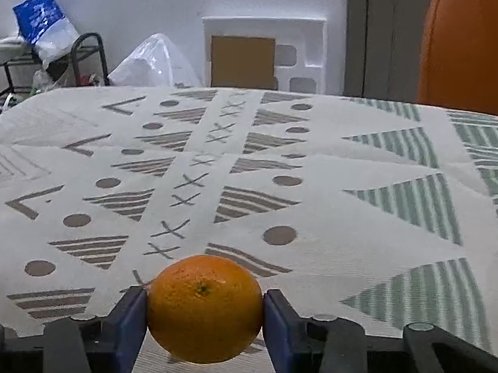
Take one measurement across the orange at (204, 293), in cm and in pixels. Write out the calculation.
True size ≈ 3.2 cm
Endpoints: (204, 255), (204, 363)
Size in pixels = 363 − 255 = 108 px
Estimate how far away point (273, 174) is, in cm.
28.8
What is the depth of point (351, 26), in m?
1.43
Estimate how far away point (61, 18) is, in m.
1.73
